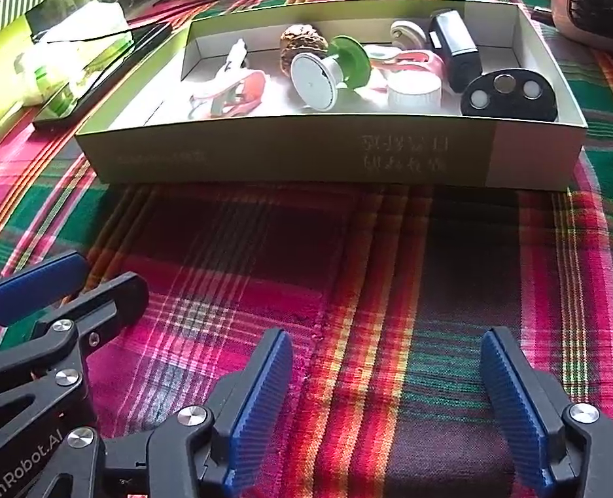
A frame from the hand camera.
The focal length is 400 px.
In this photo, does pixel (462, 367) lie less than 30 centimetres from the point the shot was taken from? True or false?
True.

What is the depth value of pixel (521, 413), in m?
0.074 metres or so.

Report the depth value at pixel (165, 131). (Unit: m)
Looks like 0.170 metres.

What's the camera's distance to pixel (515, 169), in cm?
About 14.3 centimetres.

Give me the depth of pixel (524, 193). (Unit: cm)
The camera is 15.2 centimetres from pixel (524, 193).

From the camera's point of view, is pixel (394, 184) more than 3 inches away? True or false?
True.

